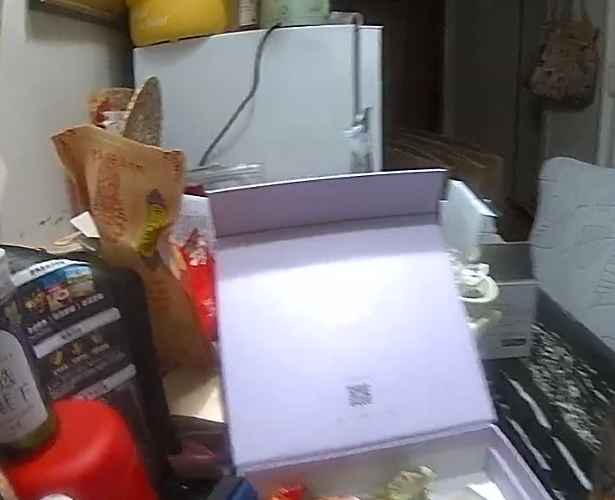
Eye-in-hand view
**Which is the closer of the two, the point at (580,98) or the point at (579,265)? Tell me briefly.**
The point at (579,265) is in front.

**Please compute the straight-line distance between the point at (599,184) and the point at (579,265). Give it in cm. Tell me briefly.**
Around 16.3 cm, point to point.

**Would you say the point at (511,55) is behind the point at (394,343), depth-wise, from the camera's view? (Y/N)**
Y

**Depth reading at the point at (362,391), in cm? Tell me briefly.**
I'd say 41.2 cm.

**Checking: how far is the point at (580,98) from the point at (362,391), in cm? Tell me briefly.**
It comes to 204.6 cm.

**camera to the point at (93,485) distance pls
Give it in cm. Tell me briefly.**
26.6 cm or so.

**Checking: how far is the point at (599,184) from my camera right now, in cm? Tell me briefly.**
Estimated at 83.8 cm.

